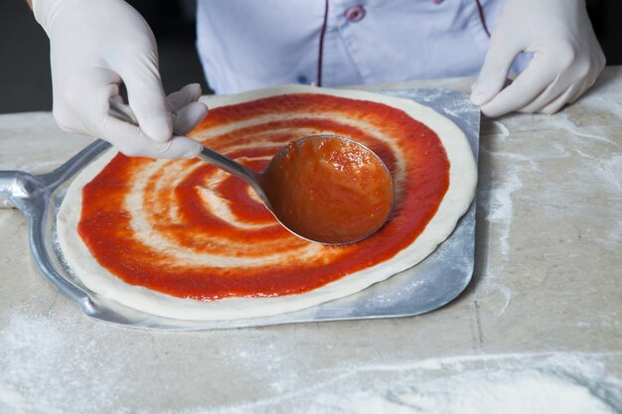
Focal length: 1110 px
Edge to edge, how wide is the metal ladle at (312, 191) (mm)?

85 millimeters

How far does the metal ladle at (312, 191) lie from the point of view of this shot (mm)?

902 millimeters

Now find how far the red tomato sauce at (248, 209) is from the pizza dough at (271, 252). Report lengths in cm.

6.5 centimeters

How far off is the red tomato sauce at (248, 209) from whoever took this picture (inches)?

35.8 inches

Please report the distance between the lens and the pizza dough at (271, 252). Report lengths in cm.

85.6 centimeters

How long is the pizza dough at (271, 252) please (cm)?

31.8 centimeters

